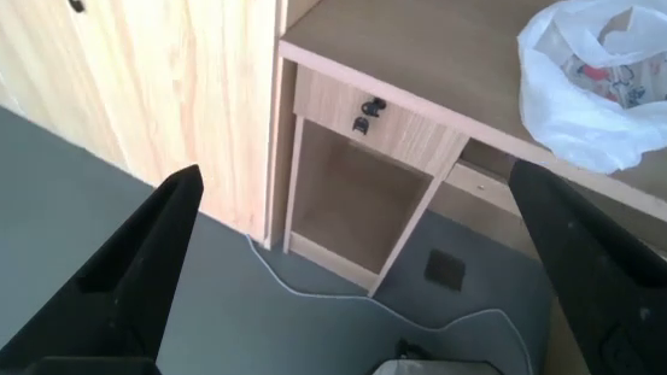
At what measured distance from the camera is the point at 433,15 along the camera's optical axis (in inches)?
28.18

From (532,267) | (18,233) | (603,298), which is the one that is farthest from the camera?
(532,267)

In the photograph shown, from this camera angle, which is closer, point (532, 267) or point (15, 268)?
point (15, 268)

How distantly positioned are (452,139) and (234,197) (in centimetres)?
56.9

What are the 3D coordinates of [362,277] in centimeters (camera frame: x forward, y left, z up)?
(107.1, -7.7, -24.6)

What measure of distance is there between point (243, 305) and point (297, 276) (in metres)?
0.17

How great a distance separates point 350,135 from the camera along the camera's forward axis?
684mm

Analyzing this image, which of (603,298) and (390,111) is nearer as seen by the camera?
(603,298)

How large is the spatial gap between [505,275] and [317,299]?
0.59 meters

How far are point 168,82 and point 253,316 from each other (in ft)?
2.03

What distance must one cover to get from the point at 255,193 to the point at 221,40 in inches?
14.68

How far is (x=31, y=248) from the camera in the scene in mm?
1030

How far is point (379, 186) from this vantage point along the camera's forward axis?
1.20m

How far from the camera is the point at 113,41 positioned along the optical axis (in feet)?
2.51

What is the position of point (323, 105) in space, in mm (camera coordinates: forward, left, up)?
(661, 17, 135)

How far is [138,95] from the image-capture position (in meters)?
0.85

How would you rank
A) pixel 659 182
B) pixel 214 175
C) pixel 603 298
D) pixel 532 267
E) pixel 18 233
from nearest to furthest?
1. pixel 603 298
2. pixel 659 182
3. pixel 214 175
4. pixel 18 233
5. pixel 532 267

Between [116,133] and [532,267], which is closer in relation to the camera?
[116,133]

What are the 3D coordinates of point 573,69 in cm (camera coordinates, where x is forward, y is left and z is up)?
(66.7, -39.2, 19.3)

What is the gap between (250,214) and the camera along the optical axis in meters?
1.00

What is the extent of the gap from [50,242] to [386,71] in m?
1.02

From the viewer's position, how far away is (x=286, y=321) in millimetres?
1041

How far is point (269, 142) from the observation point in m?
0.78
